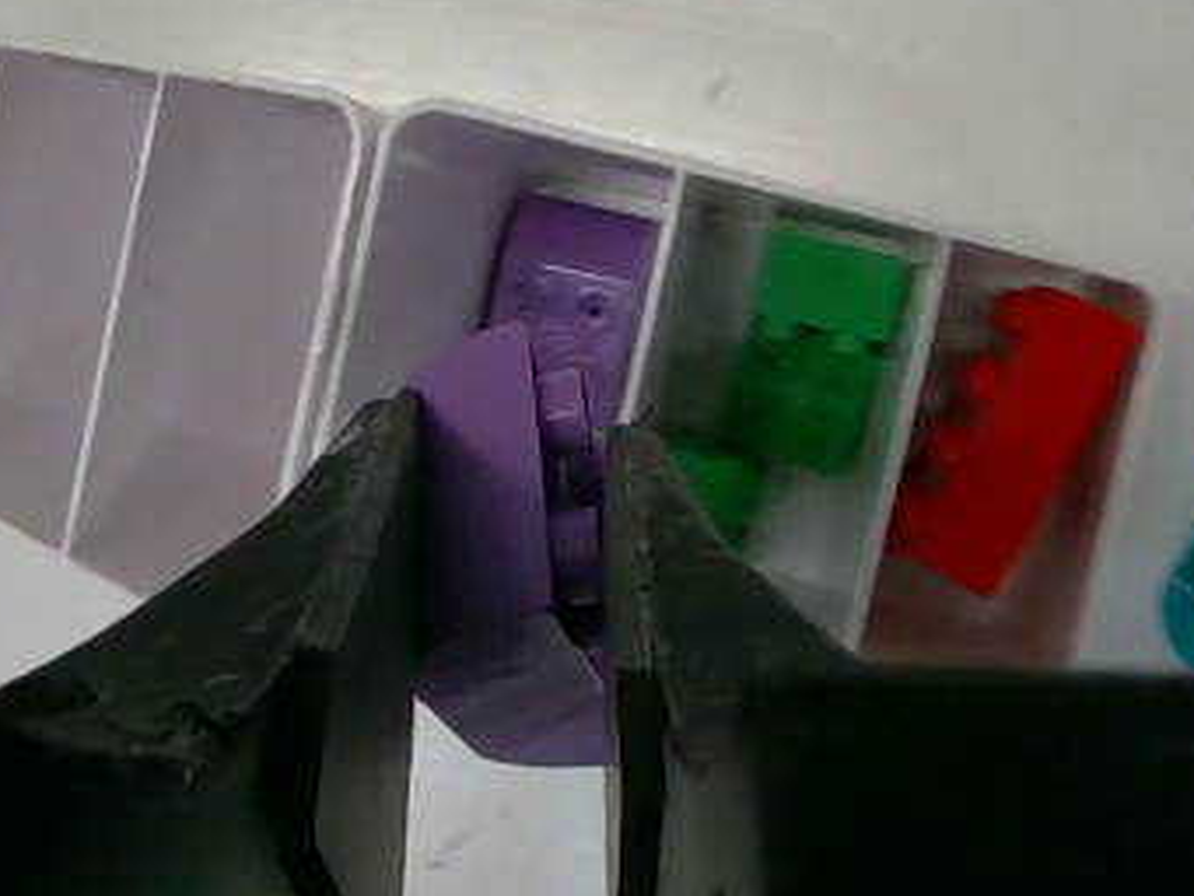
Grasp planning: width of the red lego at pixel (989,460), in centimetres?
2.6 centimetres

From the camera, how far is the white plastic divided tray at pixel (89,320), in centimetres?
26.0 centimetres

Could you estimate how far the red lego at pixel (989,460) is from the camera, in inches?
11.0 inches

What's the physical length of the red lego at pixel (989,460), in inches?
2.4 inches

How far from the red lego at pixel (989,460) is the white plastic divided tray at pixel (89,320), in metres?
0.180 metres

